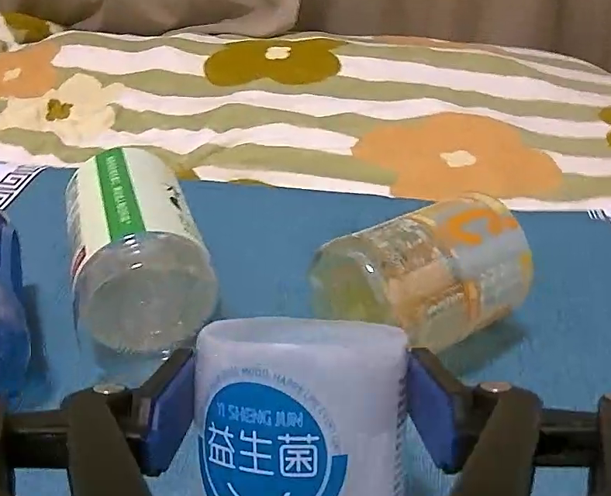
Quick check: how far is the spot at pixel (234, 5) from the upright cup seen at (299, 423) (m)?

1.335 m

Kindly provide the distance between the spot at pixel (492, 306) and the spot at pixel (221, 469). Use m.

0.146 m

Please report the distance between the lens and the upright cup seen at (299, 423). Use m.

0.114 m

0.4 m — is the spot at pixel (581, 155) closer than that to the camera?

No

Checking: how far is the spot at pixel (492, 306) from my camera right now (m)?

0.227 m

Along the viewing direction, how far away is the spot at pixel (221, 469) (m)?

0.118 m

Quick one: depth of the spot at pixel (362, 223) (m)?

0.332 m

